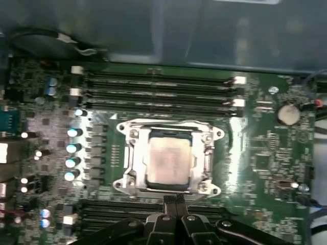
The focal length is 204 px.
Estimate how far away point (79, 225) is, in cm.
18.5
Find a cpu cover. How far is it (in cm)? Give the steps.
Pixel: (208, 152)
Endpoints: (167, 192), (169, 120)
Apparent span = √((169 - 167)² + (192 - 120)²) = 72 px
True span ≈ 6.7 cm
Depth = focal length × true span / apparent span = 204 × 6.7 / 72 = 19.0 cm
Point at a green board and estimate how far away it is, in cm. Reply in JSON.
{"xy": [266, 152], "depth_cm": 19.8}
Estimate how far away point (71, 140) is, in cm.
19.4
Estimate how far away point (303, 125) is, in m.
0.199
